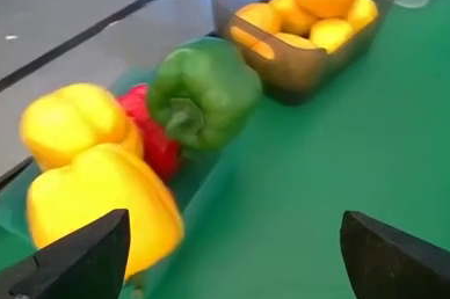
**Question:** Tell me if the green pepper would slide into a 2 inches opening without touching the sides.
1. Yes
2. No
**Answer:** 2

**Question:** Who's farther from the camera here, the teal bin or the green pepper?
1. the teal bin
2. the green pepper
**Answer:** 1

